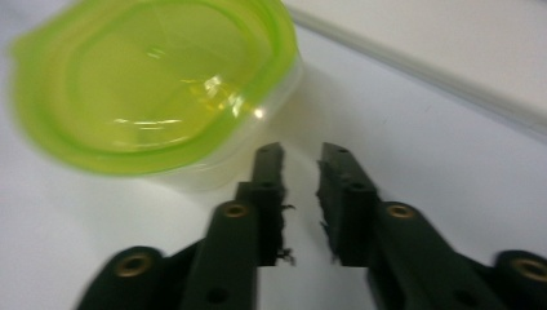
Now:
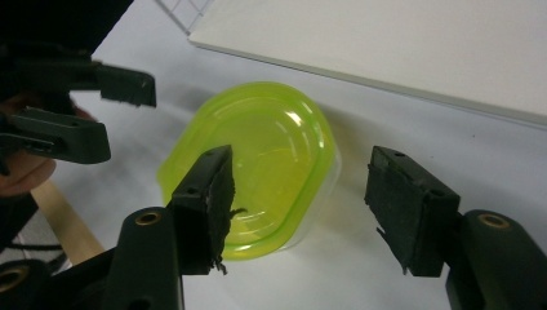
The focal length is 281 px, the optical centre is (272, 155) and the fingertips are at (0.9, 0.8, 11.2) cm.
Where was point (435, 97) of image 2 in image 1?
[399, 62]
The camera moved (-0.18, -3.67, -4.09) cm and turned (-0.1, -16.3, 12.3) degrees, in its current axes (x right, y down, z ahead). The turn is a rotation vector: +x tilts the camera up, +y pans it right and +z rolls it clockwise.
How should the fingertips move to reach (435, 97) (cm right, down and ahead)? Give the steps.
In image 1: (399, 62)
Lens distortion: small
Corrected for the turn = (399, 62) rotated by (0.1, 16.3, -12.3) degrees = (483, 5)
Disparity in y = 5 − 97 = -92 px
Pixels from centre = 5 − 155 = -150 px
Depth = (focal length × move down − pixels from centre × move ahead) ÷ disparity = (281 × (-3.67) − (-150) × (-4.09)) ÷ (-92) = (-1031.27 − 613.5) ÷ (-92) = -1644.77 ÷ (-92) = 17.9 cm
Right of the camera = (x − centre x) × depth ÷ focal length = (435 − 272) × 17.9 ÷ 281 = 10.4 cm
Down from the camera = (y − centre y) × depth ÷ focal length = (97 − 155) × 17.9 ÷ 281 = -3.7 cm
Offset = (right, down, depth) − fingertips = (10.4, -3.7, 17.9) − (0.9, 0.8, 11.2) = (9.5, -4.5, 6.7) cm
Would closing now pinch that exact spot? no
